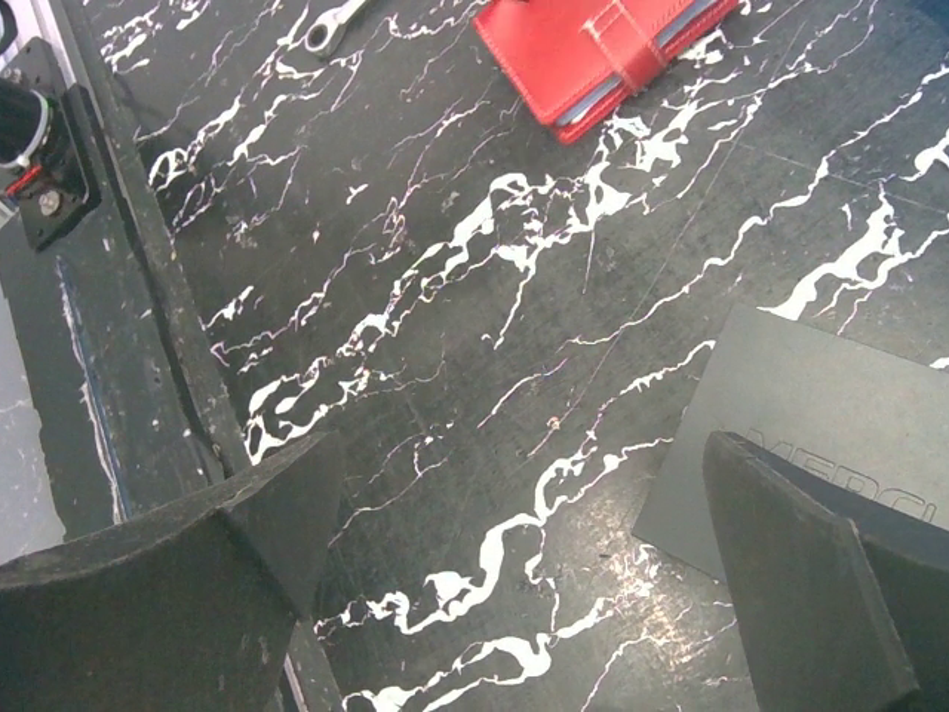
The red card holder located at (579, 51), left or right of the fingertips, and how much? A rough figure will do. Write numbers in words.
three centimetres to the right

